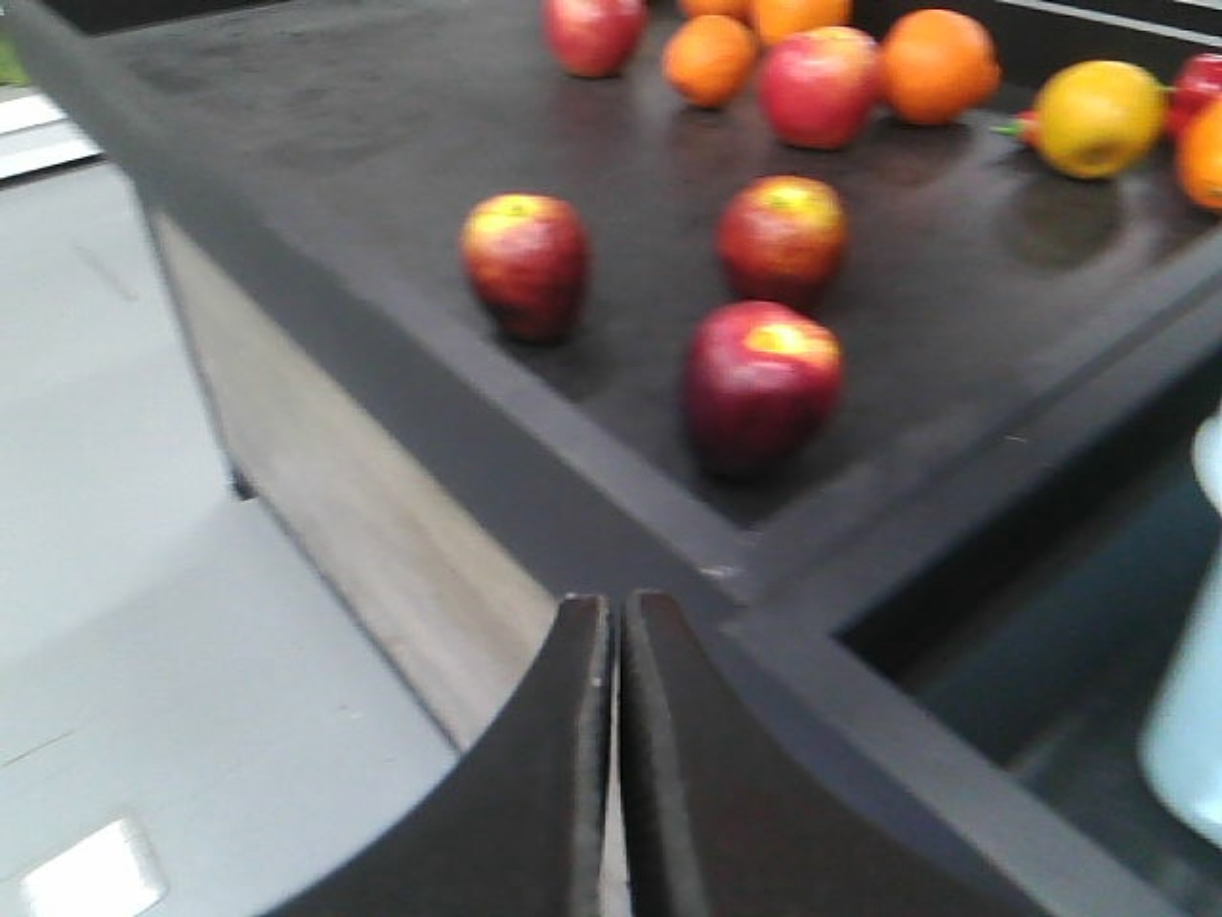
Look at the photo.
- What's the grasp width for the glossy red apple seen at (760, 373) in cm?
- 6.8 centimetres
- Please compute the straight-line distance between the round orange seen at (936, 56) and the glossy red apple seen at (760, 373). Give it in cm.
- 51.1 centimetres
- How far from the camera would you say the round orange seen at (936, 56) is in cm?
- 78.4 centimetres
